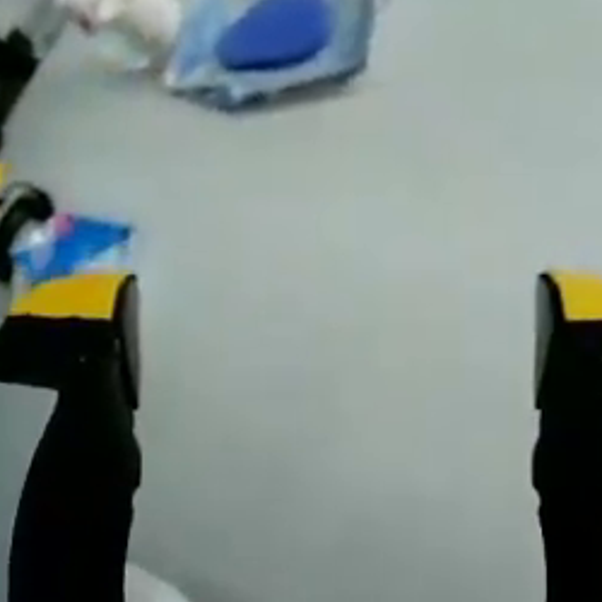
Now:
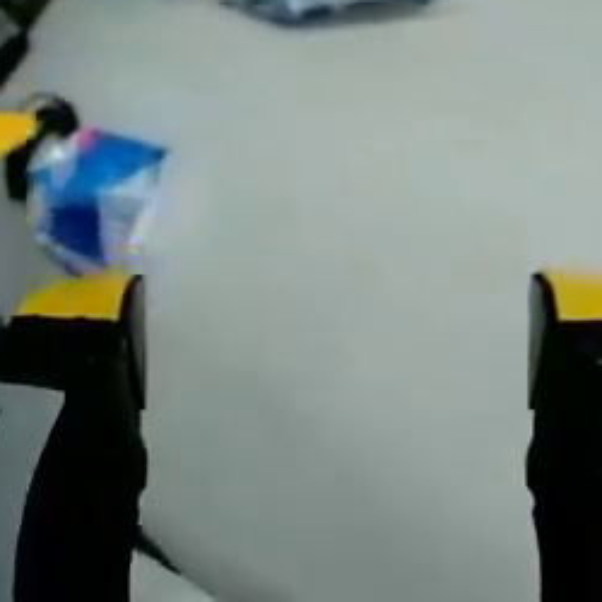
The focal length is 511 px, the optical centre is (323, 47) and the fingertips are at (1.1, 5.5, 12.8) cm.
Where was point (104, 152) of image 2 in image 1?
[79, 235]
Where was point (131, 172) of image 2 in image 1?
[103, 249]
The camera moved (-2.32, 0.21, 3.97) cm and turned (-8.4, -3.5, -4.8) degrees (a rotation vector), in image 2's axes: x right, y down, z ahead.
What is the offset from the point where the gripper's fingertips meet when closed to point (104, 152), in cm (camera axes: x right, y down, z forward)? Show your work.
Same point in image 1: (79, 235)
Lens distortion: too large to triangulate
Depth ≈ 33.4 cm
Right of the camera ≈ -15.5 cm
Down from the camera ≈ 7.5 cm
From the fingertips = (right, down, depth) - fingertips = (-15.5, 7.5, 33.4) - (1.1, 5.5, 12.8) = (-16.6, 2.0, 20.6) cm
Would the fingertips close on that exact spot? no
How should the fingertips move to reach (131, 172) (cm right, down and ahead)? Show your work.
Same point in image 1: (103, 249)
Lens distortion: too large to triangulate
Depth ≈ 29.8 cm
Right of the camera ≈ -12.1 cm
Down from the camera ≈ 7.8 cm
From the fingertips = (right, down, depth) - fingertips = (-12.1, 7.8, 29.8) - (1.1, 5.5, 12.8) = (-13.2, 2.3, 17.0) cm
Would the fingertips close on that exact spot? no
